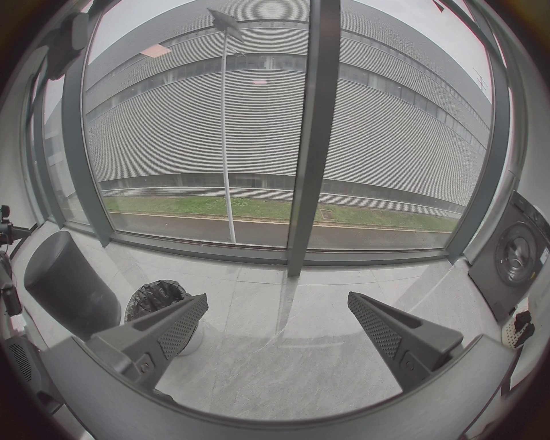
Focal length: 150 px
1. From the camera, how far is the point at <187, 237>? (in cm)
Maybe 85.4 centimeters.
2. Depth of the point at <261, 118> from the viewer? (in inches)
20.4 inches, roughly.
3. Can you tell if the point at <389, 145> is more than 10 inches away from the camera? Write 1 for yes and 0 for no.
1
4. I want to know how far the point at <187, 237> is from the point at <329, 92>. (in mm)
Looks like 997 millimeters.
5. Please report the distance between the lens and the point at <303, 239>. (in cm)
Roughly 62.2 centimeters from the viewpoint.
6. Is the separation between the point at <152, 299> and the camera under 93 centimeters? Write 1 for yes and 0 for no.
1
